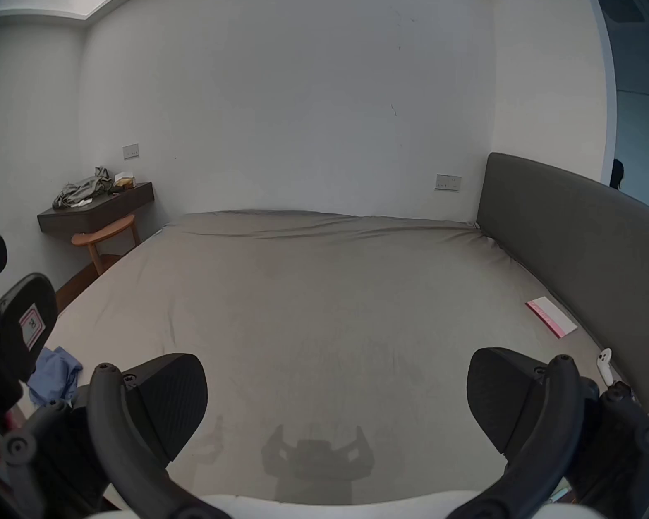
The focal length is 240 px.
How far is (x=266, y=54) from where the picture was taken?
0.959 m

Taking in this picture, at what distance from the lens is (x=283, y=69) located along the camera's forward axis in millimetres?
1006

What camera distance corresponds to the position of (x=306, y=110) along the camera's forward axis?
3.700 feet

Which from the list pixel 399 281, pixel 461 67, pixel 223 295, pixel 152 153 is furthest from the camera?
pixel 152 153

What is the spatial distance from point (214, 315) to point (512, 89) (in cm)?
182.7

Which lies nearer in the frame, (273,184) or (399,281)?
(399,281)

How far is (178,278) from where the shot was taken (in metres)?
0.800

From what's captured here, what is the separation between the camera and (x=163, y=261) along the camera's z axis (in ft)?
2.927

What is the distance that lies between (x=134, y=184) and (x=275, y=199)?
1.035 meters

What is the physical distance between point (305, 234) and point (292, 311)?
1.808ft

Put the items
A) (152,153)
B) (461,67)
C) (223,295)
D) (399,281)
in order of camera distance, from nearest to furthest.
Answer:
(223,295), (399,281), (461,67), (152,153)

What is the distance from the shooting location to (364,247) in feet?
3.455

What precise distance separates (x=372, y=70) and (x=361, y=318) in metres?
1.255

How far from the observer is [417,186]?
1.316m

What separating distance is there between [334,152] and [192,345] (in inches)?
45.87

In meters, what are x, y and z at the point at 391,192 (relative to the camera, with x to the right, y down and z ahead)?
(0.401, -0.402, 1.342)

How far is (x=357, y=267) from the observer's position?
906 mm

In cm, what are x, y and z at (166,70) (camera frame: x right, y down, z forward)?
(-104.9, -119.1, 95.5)

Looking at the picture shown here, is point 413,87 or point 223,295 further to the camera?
point 413,87

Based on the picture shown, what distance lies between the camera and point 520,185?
88.7cm

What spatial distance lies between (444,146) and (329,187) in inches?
29.55

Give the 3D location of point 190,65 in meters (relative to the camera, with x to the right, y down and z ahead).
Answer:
(-0.847, -1.167, 0.961)

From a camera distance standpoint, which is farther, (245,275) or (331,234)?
(331,234)
